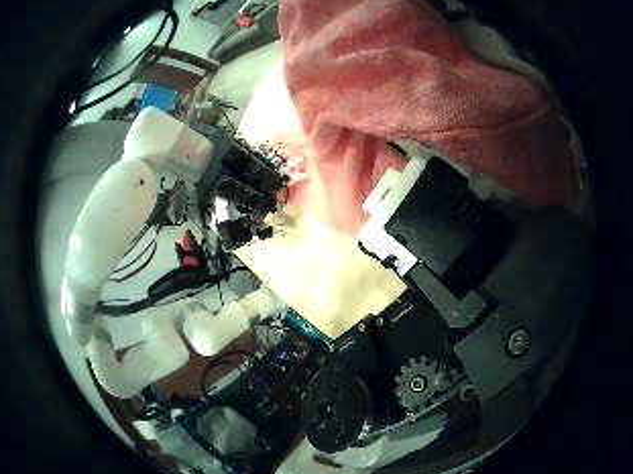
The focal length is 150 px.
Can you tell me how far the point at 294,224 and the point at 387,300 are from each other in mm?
293

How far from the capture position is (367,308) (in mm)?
334

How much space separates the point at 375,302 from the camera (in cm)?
32.3

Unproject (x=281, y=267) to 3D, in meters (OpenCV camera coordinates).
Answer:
(-0.101, 0.090, 0.439)

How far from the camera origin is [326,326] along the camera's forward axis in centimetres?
39.2

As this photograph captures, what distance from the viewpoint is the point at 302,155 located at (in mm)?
356

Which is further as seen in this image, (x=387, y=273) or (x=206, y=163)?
(x=387, y=273)

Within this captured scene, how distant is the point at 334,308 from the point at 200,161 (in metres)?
0.417

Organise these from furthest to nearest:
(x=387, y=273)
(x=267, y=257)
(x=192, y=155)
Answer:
(x=267, y=257)
(x=387, y=273)
(x=192, y=155)

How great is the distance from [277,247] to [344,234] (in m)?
0.205

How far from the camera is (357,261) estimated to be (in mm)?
334

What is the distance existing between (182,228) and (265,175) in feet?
6.995

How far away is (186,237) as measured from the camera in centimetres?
132.5

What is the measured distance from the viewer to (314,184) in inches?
13.82

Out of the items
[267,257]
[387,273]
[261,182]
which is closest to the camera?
[261,182]

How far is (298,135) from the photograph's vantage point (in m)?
0.359

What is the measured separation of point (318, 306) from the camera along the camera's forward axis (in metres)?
0.396

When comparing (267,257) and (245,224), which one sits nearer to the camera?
(245,224)

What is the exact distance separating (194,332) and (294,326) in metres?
0.342

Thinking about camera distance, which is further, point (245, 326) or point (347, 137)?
point (245, 326)

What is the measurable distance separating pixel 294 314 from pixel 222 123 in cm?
254.0

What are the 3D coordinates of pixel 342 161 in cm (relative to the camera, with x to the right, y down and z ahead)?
(5.6, -15.7, 29.6)

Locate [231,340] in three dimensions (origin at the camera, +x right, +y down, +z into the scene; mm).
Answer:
(-220, 270, 316)
